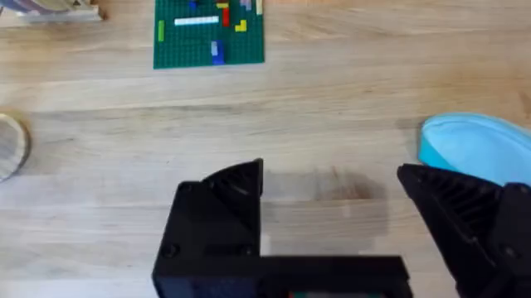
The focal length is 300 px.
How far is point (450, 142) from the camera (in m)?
0.35
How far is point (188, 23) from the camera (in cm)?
45.0
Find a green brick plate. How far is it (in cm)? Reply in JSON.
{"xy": [210, 31], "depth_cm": 44.7}
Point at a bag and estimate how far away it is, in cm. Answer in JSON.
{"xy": [473, 149], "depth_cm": 33.8}
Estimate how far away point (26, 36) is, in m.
0.47
